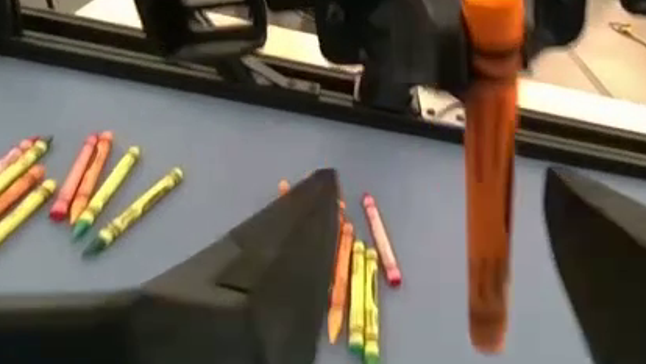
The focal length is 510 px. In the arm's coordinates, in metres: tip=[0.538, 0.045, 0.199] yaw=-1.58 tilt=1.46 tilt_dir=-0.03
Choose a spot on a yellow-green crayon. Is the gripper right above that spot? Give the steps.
Yellow-green crayon: at (138, 208)
Going straight down, the gripper lands: below the picture
Gap right in the picture ≈ -0.137 m
Gap up in the picture ≈ 0.175 m
Picture right, in the arm's axes = (cos(yaw), sin(yaw)) = (cos(-1.58), sin(-1.58)) = (-0.009, -1.000)
Picture up, in the arm's axes = (-sin(yaw), cos(yaw)) = (1.000, -0.009)
Move = gap right × picture right + gap up × picture up = -0.137 × (-0.009, -1.000) + 0.175 × (1.000, -0.009) = (0.176, 0.135) m
Goal = tip + move = (0.538, 0.045) + (0.176, 0.135) = (0.714, 0.180) m
Distance to move = √(0.176² + 0.135²) = 0.222 m
Lined up (within 0.02 m)? 0.222 ≥ 0.02, so no
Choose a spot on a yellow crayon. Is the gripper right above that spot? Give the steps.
Yellow crayon: at (27, 160)
Going straight down, the gripper lands: below the picture
Gap right in the picture ≈ -0.222 m
Gap up in the picture ≈ 0.198 m
Picture right, in the arm's axes = (cos(yaw), sin(yaw)) = (cos(-1.58), sin(-1.58)) = (-0.009, -1.000)
Picture up, in the arm's axes = (-sin(yaw), cos(yaw)) = (1.000, -0.009)
Move = gap right × picture right + gap up × picture up = -0.222 × (-0.009, -1.000) + 0.198 × (1.000, -0.009) = (0.200, 0.220) m
Goal = tip + move = (0.538, 0.045) + (0.200, 0.220) = (0.738, 0.265) m
Distance to move = √(0.200² + 0.220²) = 0.297 m
Lined up (within 0.02 m)? 0.297 ≥ 0.02, so no
